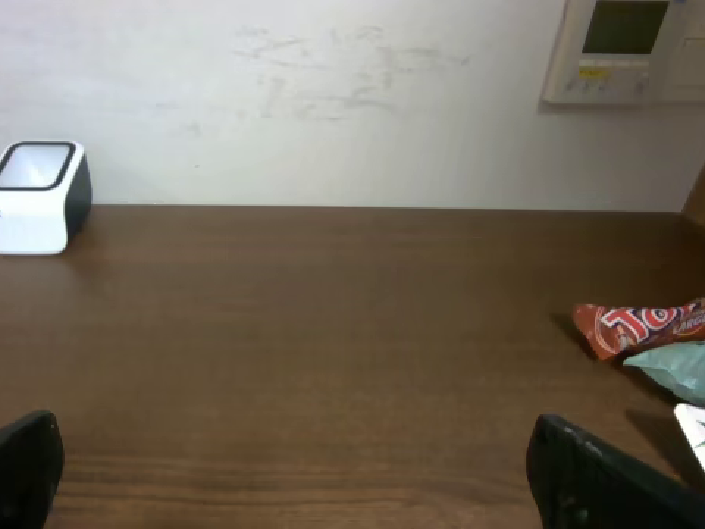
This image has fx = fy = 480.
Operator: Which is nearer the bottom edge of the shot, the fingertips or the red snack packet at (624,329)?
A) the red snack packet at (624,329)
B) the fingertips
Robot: B) the fingertips
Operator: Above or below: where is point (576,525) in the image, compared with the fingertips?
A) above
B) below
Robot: B) below
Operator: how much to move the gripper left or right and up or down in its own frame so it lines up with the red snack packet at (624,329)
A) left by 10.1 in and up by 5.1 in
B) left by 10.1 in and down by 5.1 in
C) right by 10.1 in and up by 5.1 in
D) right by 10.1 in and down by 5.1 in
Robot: D) right by 10.1 in and down by 5.1 in
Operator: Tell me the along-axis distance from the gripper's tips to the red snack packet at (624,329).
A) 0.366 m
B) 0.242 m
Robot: B) 0.242 m
